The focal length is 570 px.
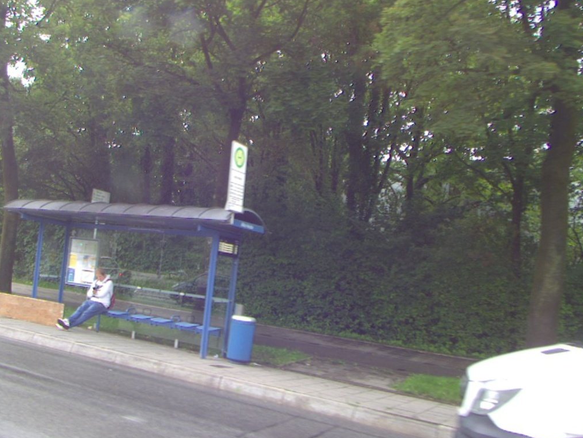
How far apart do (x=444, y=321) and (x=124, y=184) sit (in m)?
13.5

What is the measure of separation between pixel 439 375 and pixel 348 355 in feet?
7.13

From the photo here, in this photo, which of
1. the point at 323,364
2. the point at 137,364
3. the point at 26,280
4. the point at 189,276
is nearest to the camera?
the point at 137,364

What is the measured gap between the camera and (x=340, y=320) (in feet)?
56.0

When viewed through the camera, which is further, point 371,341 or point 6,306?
point 371,341

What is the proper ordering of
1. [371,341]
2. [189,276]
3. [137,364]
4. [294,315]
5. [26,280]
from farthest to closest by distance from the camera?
[26,280], [189,276], [294,315], [371,341], [137,364]

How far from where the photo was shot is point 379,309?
16.7 meters

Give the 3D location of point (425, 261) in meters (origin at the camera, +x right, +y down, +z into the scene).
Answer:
(3.86, 1.21, 17.25)

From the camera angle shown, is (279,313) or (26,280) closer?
(279,313)

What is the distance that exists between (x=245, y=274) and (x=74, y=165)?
860 cm

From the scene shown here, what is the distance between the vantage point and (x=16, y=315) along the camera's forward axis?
1196 centimetres

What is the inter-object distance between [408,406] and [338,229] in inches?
464

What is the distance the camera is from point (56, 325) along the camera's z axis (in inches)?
452

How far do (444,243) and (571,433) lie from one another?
44.5ft

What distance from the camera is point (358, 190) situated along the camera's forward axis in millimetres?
19324

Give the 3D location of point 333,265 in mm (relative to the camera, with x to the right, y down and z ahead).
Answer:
(1213, 1334, 17255)

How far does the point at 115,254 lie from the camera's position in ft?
71.1

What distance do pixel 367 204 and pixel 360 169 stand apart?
1.30 metres

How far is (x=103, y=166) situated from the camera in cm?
2194

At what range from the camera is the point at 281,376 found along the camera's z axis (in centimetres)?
912

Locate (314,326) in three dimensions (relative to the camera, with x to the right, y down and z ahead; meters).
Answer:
(0.68, 3.08, 17.05)

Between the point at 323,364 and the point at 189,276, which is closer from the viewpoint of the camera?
the point at 323,364

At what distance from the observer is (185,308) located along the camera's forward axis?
1863 centimetres
